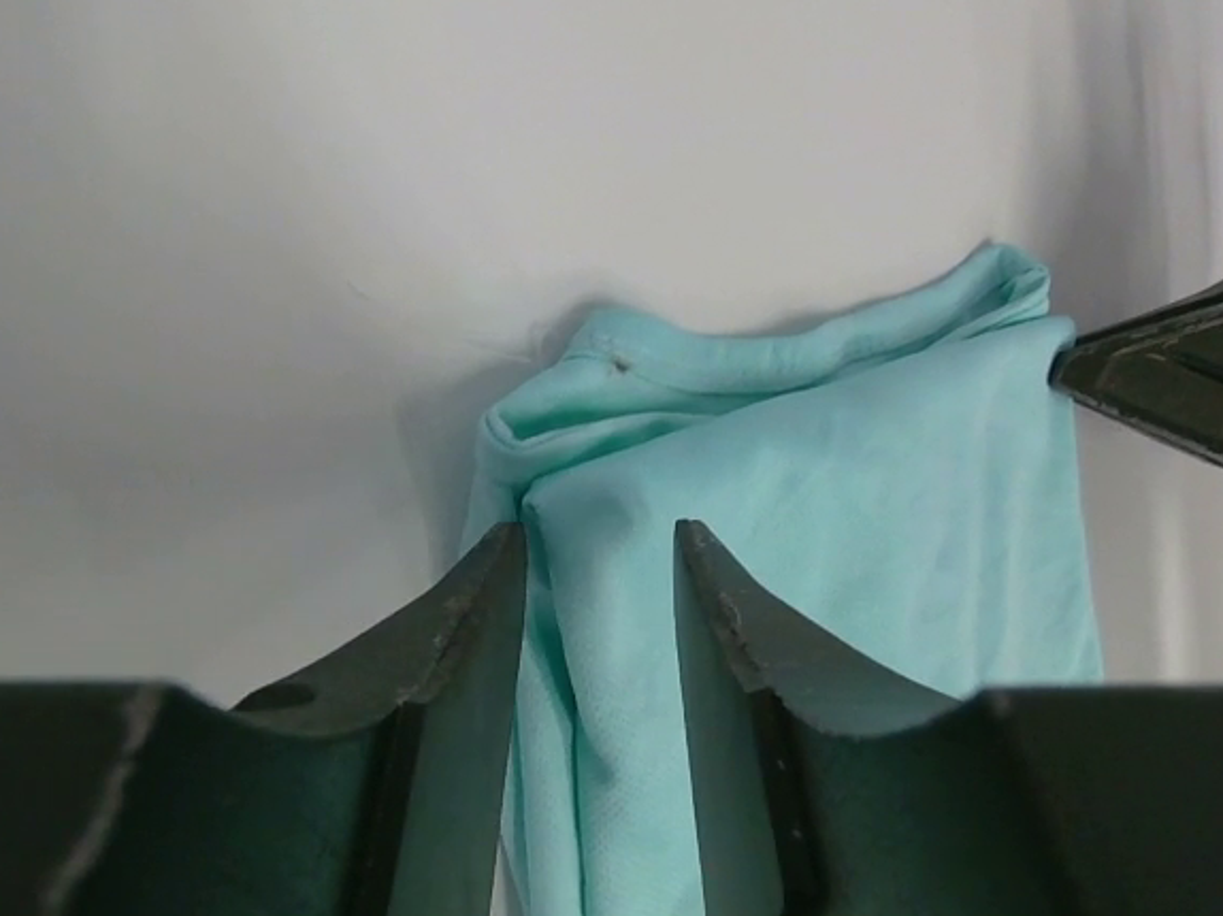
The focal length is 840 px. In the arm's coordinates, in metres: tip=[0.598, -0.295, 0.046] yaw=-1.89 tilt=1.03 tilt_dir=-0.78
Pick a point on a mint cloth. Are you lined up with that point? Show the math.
Mint cloth: pixel (881, 459)
Spot straight below the gripper: (570, 537)
Gap right in the image ≈ 0.099 m
Gap up in the image ≈ 0.012 m
Image right, in the arm's axes = (cos(yaw), sin(yaw)) = (cos(-1.89), sin(-1.89)) = (-0.314, -0.949)
Image up, in the arm's axes = (-sin(yaw), cos(yaw)) = (0.949, -0.314)
Move = gap right × image right + gap up × image up = 0.099 × (-0.314, -0.949) + 0.012 × (0.949, -0.314) = (-0.020, -0.098) m
Target = tip + move = (0.598, -0.295) + (-0.020, -0.098) = (0.578, -0.393) m
Length of the move = √((-0.020)² + (-0.098)²) = 0.100 m
Lined up (within 0.02 m)? 0.100 ≥ 0.02, so no
